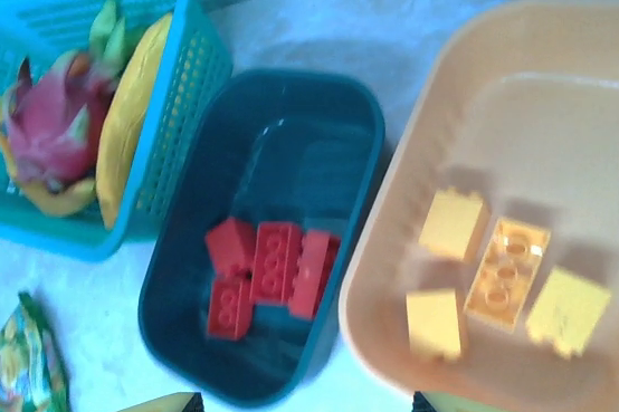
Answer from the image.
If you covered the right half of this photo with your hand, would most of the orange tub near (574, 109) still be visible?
no
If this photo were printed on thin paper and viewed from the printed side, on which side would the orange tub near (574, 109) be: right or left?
right
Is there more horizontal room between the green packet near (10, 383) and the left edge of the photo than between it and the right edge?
no
